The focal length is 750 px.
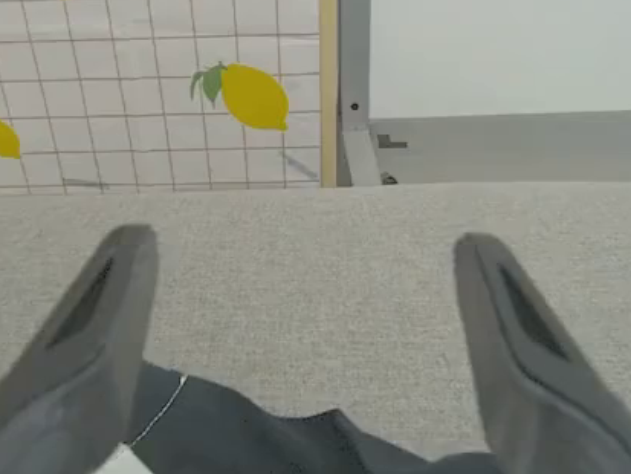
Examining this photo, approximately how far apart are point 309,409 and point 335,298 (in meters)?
0.069

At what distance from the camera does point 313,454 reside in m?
0.272

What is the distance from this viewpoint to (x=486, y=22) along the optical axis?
1.015m

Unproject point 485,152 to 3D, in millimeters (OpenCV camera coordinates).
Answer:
(257, -130, 1152)

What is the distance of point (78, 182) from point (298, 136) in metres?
0.294

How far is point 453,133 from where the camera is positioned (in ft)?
3.895

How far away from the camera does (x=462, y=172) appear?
1.088 m

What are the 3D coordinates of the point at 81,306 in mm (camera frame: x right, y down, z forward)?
(-28, 8, 90)

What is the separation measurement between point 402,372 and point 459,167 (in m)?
0.828

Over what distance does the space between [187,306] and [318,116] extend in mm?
599

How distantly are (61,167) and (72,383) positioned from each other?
0.934 meters

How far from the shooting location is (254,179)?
965mm

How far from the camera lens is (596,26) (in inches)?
40.20

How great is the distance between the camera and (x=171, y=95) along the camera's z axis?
35.31 inches

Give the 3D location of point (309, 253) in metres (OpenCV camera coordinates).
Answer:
(-0.004, 0.008, 0.383)

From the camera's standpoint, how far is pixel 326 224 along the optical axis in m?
0.408

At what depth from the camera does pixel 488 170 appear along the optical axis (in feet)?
3.576

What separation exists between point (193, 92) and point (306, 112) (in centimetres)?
14.0
